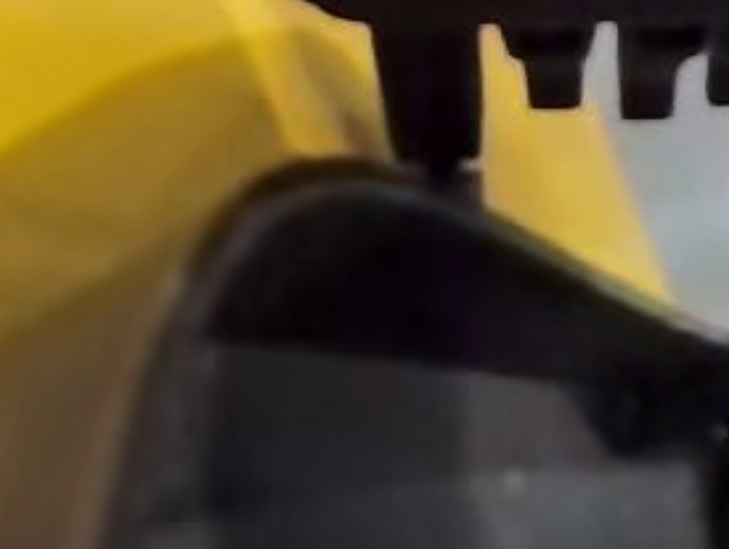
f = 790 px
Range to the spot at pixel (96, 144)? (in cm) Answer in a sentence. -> That's 10 cm.
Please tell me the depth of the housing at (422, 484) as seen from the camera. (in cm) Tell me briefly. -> Depth: 12 cm.
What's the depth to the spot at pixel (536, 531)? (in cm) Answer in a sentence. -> Its depth is about 13 cm.
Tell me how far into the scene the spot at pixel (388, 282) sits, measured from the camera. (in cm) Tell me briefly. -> About 10 cm from the camera.
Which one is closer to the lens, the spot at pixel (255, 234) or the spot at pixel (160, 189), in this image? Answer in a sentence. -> That's the spot at pixel (255, 234).
